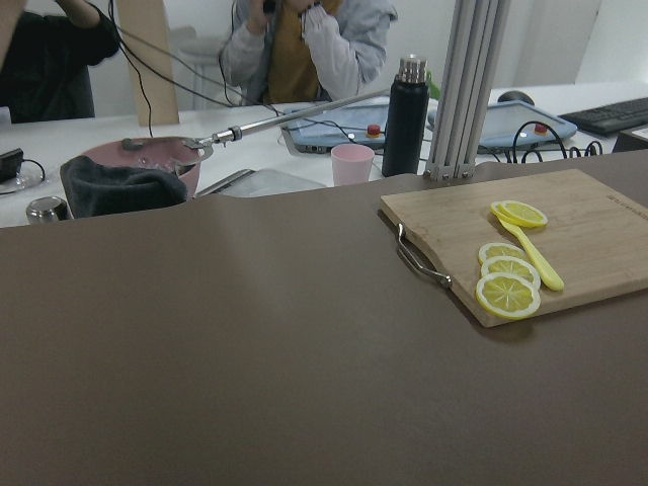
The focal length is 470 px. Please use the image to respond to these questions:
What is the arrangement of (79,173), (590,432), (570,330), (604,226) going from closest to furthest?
(590,432) < (570,330) < (604,226) < (79,173)

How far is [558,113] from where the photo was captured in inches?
50.06

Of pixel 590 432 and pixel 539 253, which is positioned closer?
pixel 590 432

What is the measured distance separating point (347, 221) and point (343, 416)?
28.3 centimetres

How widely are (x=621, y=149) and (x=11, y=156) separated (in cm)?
119.1

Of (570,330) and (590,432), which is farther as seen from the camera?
(570,330)

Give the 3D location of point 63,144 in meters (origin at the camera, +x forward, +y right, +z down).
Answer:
(1.004, -0.558, -0.217)

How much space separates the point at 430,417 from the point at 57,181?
30.85 inches

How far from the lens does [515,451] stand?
1.119 feet

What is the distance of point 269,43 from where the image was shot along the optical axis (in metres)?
1.32

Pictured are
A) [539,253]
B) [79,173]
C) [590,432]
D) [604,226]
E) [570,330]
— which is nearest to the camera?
[590,432]

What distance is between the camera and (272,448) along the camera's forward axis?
0.34 meters

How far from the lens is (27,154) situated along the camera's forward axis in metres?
0.95

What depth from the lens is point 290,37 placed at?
1288 mm

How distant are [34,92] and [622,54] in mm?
2455

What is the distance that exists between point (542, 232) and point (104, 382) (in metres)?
0.48

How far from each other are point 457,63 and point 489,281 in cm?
29.3

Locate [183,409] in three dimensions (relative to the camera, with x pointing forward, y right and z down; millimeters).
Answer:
(360, -108, 125)

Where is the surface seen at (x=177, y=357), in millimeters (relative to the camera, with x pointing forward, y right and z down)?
(401, -125, 96)

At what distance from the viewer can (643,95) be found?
1.46 m

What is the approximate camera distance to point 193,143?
2.589 ft

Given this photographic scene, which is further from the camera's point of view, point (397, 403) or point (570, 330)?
point (570, 330)

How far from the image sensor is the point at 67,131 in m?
1.07
